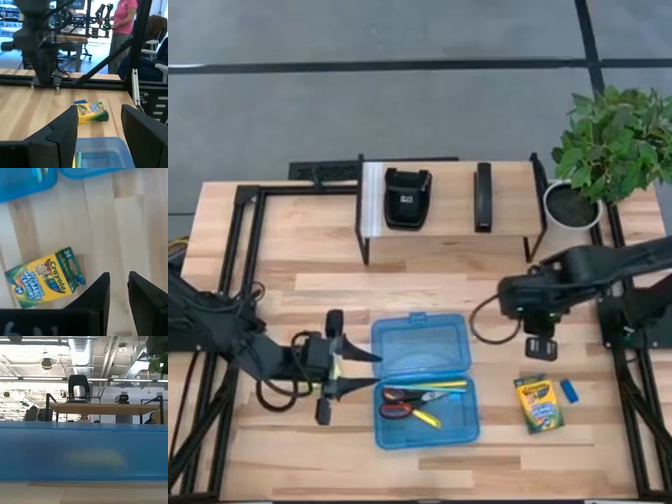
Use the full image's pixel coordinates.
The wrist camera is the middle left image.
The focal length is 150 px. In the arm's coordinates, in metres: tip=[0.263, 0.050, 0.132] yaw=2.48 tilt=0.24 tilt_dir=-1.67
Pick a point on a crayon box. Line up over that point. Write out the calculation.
Crayon box: pixel (44, 282)
Going straight down, the gripper lands at: (122, 250)
Error right in the image: about -0.123 m
Error up in the image: about -0.052 m
Image right, in the arm's axes = (cos(yaw), sin(yaw)) = (cos(2.48), sin(2.48)) = (-0.789, 0.614)
Image up, in the arm's axes = (-sin(yaw), cos(yaw)) = (-0.614, -0.789)
Move = error right * image right + error up * image up = -0.123 * (-0.789, 0.614) + (-0.052) * (-0.614, -0.789) = (0.129, -0.034) m
Goal = tip + move = (0.263, 0.050) + (0.129, -0.034) = (0.392, 0.016) m
Length of the move = sqrt(0.129^2 + (-0.034)^2) = 0.133 m
Lined up before moving (within 0.02 m)? 0.133 >= 0.02, so no
